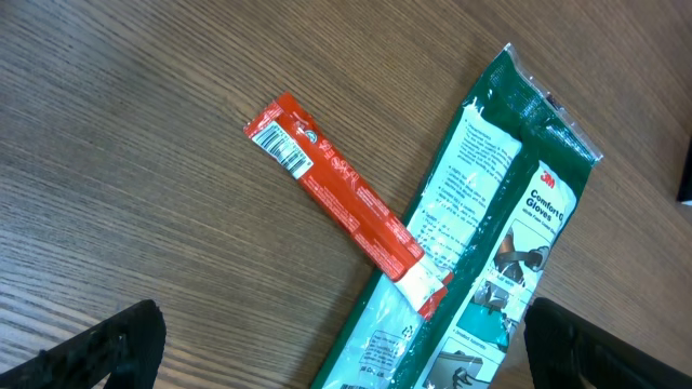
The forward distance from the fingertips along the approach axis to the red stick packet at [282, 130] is 4.7 in.
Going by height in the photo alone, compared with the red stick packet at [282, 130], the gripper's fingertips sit lower.
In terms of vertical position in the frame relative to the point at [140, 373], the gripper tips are further up.
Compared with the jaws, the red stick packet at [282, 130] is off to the left.
